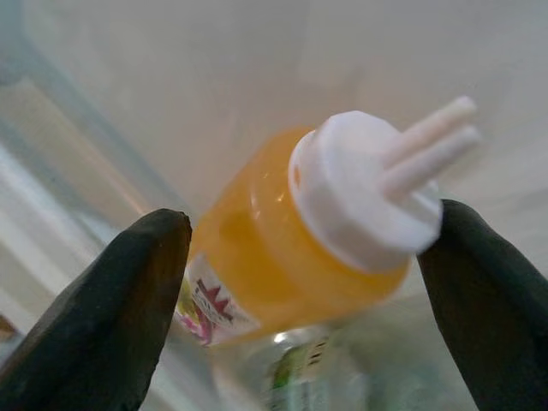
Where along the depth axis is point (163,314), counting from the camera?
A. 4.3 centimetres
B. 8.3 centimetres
B
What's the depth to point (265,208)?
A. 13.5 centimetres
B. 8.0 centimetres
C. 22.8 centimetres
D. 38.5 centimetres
B
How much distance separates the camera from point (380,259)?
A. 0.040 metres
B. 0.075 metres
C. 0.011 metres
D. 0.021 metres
B
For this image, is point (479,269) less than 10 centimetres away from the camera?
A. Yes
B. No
A
